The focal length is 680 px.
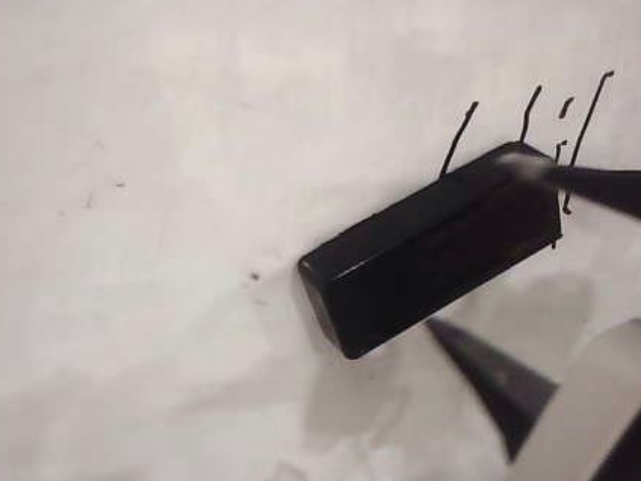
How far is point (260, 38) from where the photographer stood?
0.267 metres

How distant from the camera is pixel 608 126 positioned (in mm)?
370

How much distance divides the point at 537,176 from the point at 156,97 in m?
0.169

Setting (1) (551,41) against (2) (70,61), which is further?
(1) (551,41)

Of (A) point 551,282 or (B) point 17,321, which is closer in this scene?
(B) point 17,321

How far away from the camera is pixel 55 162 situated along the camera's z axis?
0.250 m

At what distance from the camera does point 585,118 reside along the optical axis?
0.361m

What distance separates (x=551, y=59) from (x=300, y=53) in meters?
0.133

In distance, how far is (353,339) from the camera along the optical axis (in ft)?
1.010

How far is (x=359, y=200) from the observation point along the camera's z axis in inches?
12.45

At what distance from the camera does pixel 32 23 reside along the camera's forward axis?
231mm

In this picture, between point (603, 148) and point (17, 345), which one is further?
point (603, 148)

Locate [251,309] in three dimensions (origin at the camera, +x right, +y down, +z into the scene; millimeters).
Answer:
(-32, 32, 312)

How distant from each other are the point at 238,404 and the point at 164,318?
65 mm

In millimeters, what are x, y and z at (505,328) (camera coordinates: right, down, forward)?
(107, 51, 396)

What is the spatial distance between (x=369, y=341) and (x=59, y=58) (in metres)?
0.173

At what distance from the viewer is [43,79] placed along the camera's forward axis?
23.9 centimetres

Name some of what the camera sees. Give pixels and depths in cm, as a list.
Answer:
- black eraser (434,248): 31.0 cm
- whiteboard (88,180): 25.8 cm
